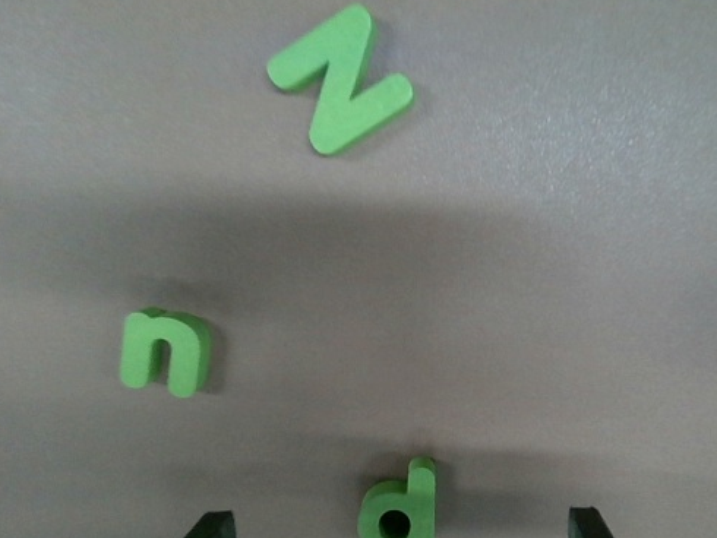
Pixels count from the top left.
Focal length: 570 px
**Would pulling the green Z-shaped letter at (335, 51) toward the small green letter at (152, 326) mean dragging it to the left in the image?
Options: no | yes**
yes

**To avoid crossing, the arm entering from the image's right edge should take which object, the green Z-shaped letter at (335, 51) or the small green letter at (152, 326)?
Options: the green Z-shaped letter | the small green letter**
the green Z-shaped letter

